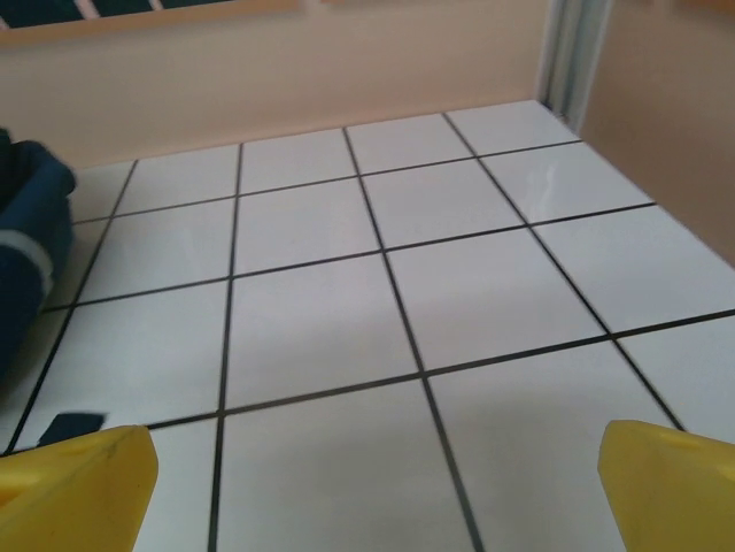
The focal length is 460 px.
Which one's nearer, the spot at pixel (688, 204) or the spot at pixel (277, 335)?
The spot at pixel (277, 335), it seems.
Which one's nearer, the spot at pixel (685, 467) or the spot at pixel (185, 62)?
The spot at pixel (685, 467), it seems.
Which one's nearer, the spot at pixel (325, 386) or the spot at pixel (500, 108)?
The spot at pixel (325, 386), it seems.
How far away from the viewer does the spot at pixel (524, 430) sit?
Approximately 0.199 m.
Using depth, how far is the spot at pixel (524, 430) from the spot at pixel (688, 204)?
Straight line: 0.254 m.
